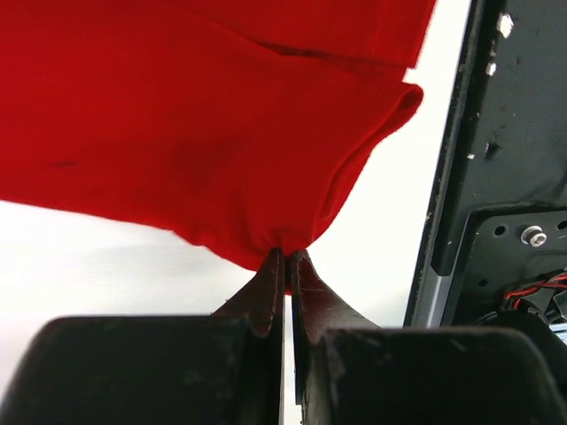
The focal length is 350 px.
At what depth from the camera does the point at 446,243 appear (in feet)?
0.703

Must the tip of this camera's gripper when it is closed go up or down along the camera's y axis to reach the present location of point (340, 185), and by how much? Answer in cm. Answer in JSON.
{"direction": "up", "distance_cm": 3.1}

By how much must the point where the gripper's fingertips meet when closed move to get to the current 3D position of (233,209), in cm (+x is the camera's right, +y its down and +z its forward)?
(-2.6, -2.1, 1.0)

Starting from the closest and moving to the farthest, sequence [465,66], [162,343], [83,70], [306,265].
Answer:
1. [162,343]
2. [306,265]
3. [83,70]
4. [465,66]

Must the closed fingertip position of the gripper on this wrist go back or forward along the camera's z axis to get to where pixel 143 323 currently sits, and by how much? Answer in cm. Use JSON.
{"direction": "back", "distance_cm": 11.5}

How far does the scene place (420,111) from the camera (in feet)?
0.567

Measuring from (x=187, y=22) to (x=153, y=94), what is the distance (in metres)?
0.032

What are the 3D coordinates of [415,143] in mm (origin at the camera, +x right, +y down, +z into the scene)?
(67, -36, 181)

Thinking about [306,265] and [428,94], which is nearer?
[306,265]

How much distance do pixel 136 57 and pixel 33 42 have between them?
39 mm

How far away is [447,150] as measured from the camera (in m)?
0.186

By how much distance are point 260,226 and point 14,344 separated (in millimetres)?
189

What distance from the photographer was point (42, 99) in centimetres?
14.4

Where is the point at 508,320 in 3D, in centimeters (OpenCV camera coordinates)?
(14.3, 7.0, 22.2)

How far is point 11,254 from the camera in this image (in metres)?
0.185

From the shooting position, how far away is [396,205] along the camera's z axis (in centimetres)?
19.8

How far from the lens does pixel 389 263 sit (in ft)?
0.716

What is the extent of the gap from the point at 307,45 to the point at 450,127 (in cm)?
9.0

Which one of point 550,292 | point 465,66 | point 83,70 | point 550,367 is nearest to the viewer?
point 83,70

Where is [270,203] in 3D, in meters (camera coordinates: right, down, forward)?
(-0.007, -0.004, 0.148)

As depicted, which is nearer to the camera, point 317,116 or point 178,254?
point 317,116

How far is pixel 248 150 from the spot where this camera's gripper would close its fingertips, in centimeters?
5.1

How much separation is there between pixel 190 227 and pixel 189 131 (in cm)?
4.6

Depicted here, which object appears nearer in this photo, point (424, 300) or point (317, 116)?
point (317, 116)

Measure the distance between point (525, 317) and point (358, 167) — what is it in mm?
170

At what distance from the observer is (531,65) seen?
0.166m

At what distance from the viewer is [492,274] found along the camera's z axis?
0.223 m
